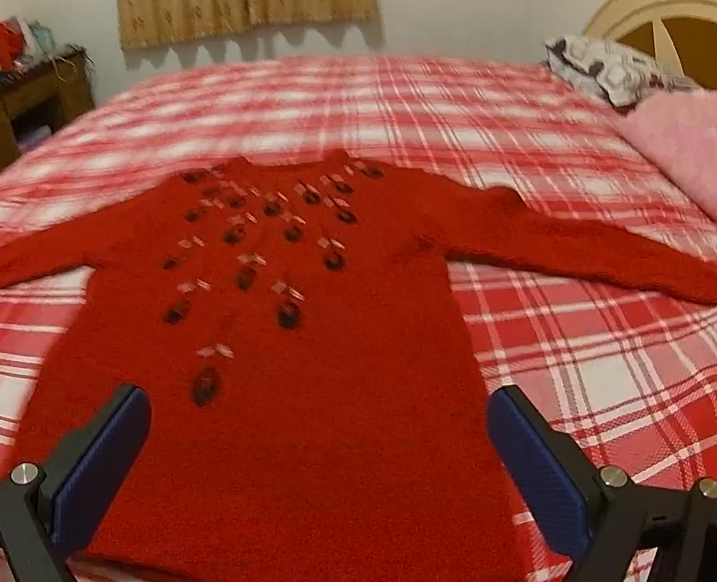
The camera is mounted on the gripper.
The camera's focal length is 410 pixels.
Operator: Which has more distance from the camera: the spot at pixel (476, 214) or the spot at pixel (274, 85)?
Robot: The spot at pixel (274, 85)
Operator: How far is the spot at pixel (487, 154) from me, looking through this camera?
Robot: 22.8 in
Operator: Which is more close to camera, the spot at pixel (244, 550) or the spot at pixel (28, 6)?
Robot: The spot at pixel (244, 550)
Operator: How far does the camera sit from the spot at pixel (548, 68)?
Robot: 48.7 in
